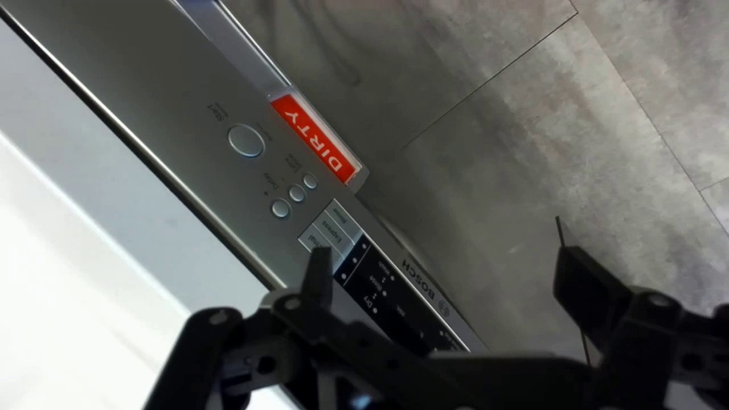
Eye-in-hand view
Prompt: How far off is point (x=280, y=74) from whoever took this picture, in mm? Just the number.
Response: 308

Prompt: depth of point (x=325, y=198)
Answer in mm. Just the number.
Response: 259

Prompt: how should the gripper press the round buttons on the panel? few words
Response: Closed fingertip, light straight push

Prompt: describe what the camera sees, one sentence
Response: A black gripper reaches toward a silver Bosch appliance control panel with round buttons and a red DIRTY sign, above a grey floor.

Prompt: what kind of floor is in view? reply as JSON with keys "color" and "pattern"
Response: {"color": "grey", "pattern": "large tiles or planks with thin dark seams"}

Prompt: Let me know the depth of the round Start button at pixel (x=246, y=140). Answer in mm. Just the number.
Response: 237

Prompt: What's the distance from my viewpoint to point (x=211, y=386), in mm? Just the number.
Response: 86

